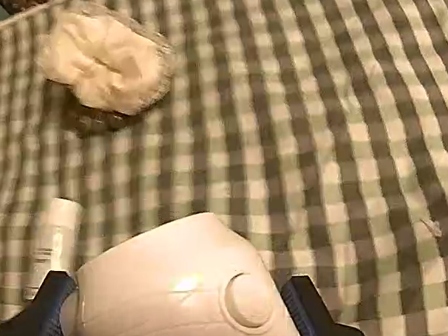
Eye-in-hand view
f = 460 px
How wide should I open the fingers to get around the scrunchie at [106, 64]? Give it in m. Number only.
0.062
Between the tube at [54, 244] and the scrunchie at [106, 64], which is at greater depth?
scrunchie
